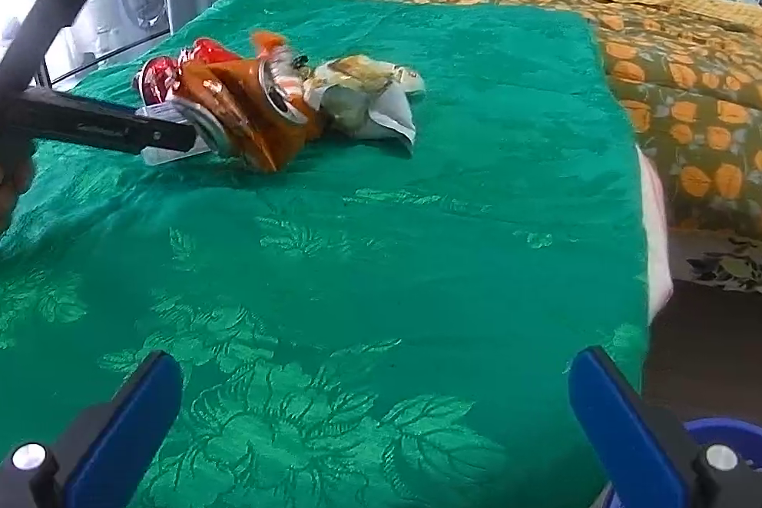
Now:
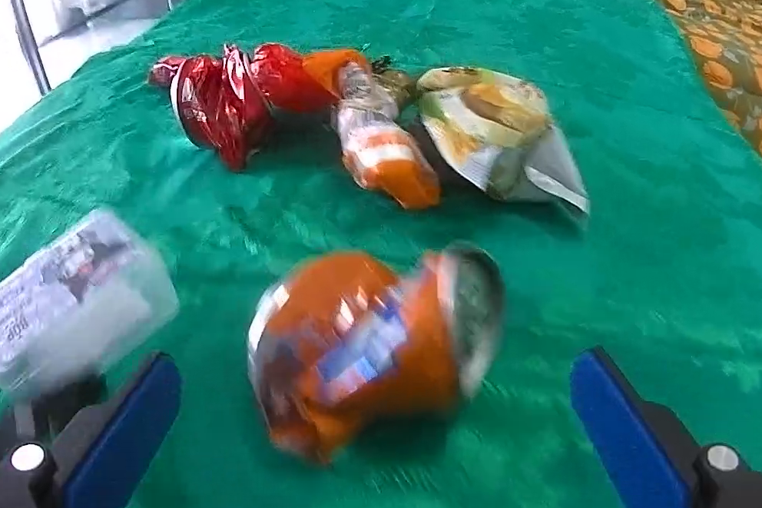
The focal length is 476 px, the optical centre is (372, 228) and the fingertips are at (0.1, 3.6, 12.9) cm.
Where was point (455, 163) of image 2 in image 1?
[308, 99]
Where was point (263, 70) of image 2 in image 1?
[198, 60]
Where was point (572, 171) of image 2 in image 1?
[406, 112]
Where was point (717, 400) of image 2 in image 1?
[493, 248]
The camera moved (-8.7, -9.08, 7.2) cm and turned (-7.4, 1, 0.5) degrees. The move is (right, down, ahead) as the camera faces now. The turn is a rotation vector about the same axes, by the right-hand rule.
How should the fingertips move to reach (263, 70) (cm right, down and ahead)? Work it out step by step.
Same point in image 1: (198, 60)
Lens distortion: too large to triangulate
Depth ~ 25.7 cm
Right of the camera ~ -6.3 cm
Down from the camera ~ -9.1 cm
Offset = (right, down, depth) - fingertips = (-6.3, -9.1, 25.7) - (0.1, 3.6, 12.9) = (-6.4, -12.7, 12.8) cm
Between the fingers? no
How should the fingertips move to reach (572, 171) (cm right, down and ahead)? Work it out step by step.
Same point in image 1: (406, 112)
Lens distortion: too large to triangulate
Depth ~ 22.9 cm
Right of the camera ~ 10.3 cm
Down from the camera ~ -2.9 cm
Offset = (right, down, depth) - fingertips = (10.3, -2.9, 22.9) - (0.1, 3.6, 12.9) = (10.2, -6.5, 10.0) cm
Between the fingers? no
